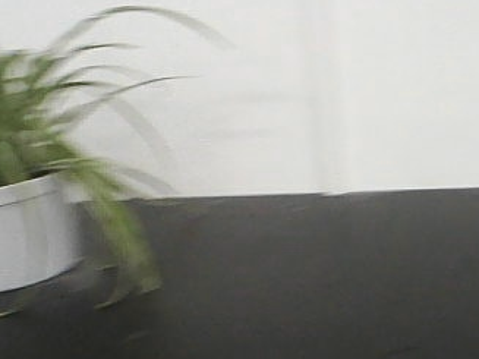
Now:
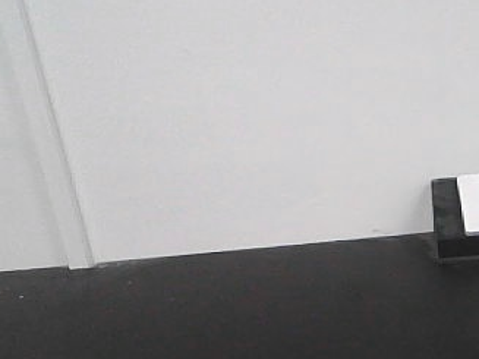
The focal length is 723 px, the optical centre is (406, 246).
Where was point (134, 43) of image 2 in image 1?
[394, 22]
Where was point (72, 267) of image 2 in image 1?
[329, 193]
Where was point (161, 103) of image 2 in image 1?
[409, 69]
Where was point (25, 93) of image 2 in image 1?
[313, 59]
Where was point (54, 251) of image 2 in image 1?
[317, 180]
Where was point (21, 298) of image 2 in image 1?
[299, 209]
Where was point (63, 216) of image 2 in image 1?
[327, 153]
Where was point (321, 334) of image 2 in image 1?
out of view
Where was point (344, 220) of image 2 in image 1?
out of view
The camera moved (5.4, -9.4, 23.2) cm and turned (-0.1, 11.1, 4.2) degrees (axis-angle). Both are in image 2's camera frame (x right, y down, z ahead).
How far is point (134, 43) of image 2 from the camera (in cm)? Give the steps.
In image 1: (394, 22)
Lens distortion: small
With the camera's turn undone = (394, 22) rotated by (0.1, -11.1, -4.2) degrees = (235, 22)
Shift in x = 235 − 134 = 101 px
Pixels from centre = 235 − 406 = -171 px
Depth = (focal length × move right − pixels from centre × move ahead) ÷ shift = (723 × 5.4 − (-171) × 23.2) ÷ 101 = (3904.2 − (-3967.2)) ÷ 101 = 7871.4 ÷ 101 = 77.9 cm
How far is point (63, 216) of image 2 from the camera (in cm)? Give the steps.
In image 1: (327, 153)
Lens distortion: small
With the camera's turn undone = (327, 153) rotated by (0.1, -11.1, -4.2) degrees = (173, 159)
Shift in x = 173 − 63 = 110 px
Pixels from centre = 173 − 406 = -233 px
Depth = (focal length × move right − pixels from centre × move ahead) ÷ shift = (723 × 5.4 − (-233) × 23.2) ÷ 110 = (3904.2 − (-5405.6)) ÷ 110 = 9309.8 ÷ 110 = 84.6 cm
